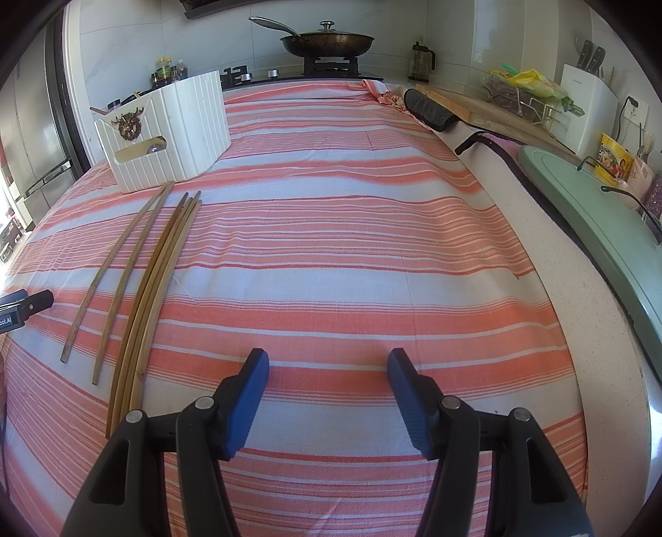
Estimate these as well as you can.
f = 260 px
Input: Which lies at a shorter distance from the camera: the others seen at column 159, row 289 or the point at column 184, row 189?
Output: others seen at column 159, row 289
